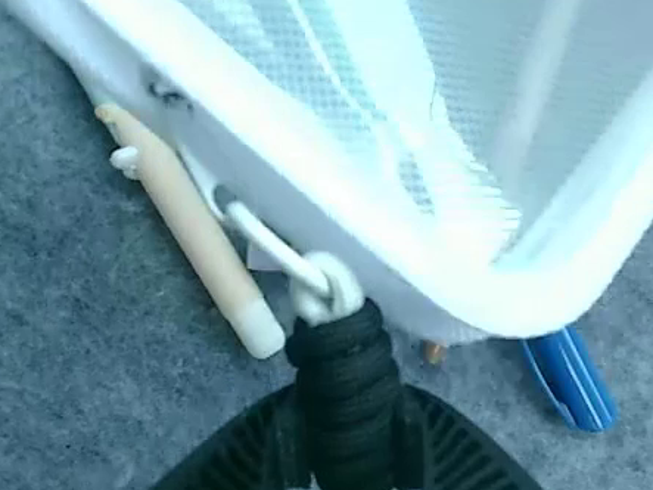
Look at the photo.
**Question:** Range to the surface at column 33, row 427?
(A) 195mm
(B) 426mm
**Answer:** (A) 195mm

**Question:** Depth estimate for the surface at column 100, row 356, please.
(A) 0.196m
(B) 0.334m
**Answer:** (A) 0.196m

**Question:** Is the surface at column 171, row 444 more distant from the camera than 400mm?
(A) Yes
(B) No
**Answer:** (B) No

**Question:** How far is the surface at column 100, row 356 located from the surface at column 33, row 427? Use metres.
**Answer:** 0.027m.

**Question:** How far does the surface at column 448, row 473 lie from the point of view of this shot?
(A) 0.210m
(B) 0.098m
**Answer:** (B) 0.098m

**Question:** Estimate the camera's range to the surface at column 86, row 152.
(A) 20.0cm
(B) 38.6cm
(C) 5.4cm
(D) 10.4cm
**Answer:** (A) 20.0cm

